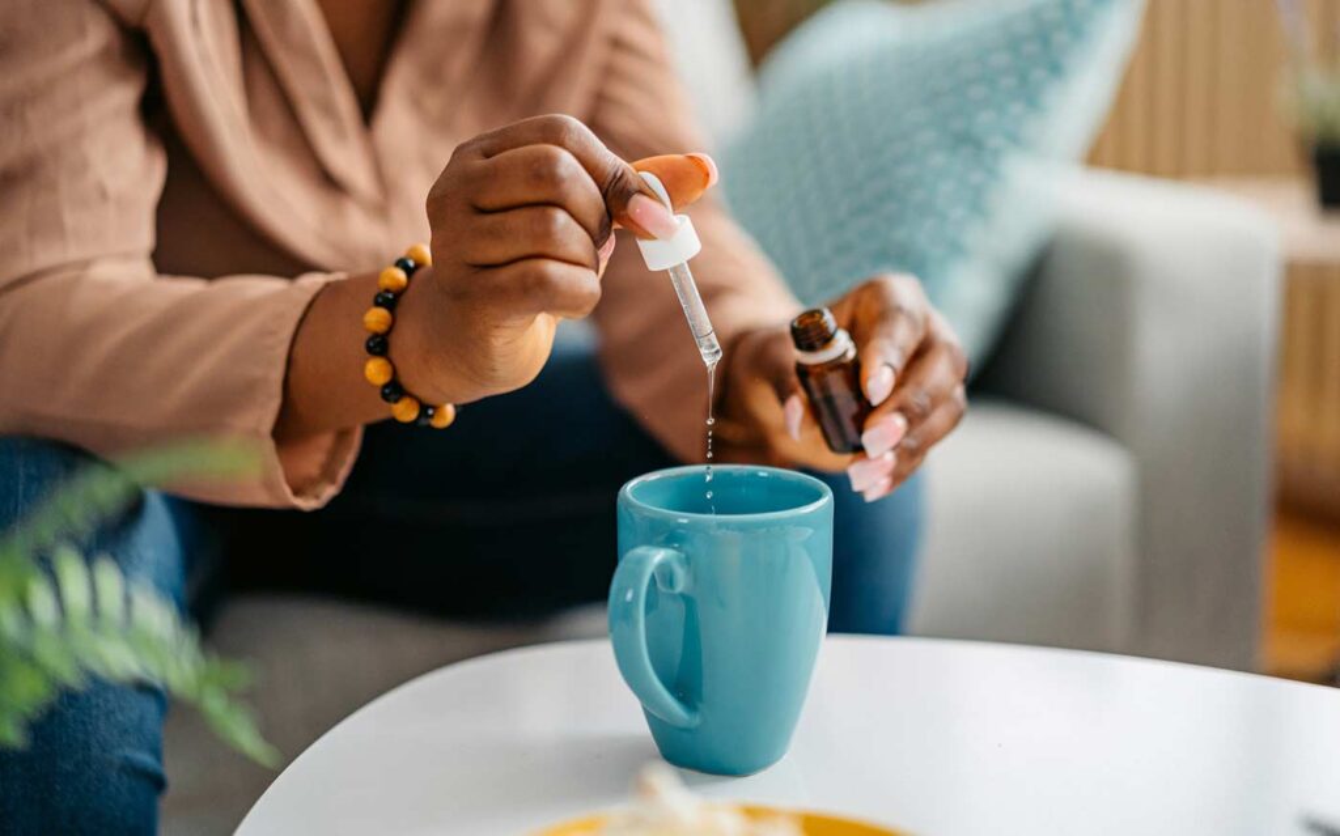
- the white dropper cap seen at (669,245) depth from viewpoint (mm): 855
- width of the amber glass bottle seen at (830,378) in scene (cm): 2.5
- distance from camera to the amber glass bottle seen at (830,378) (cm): 96.0
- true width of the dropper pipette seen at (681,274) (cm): 2.2
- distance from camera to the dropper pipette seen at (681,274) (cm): 89.1
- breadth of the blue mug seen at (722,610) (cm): 8.3
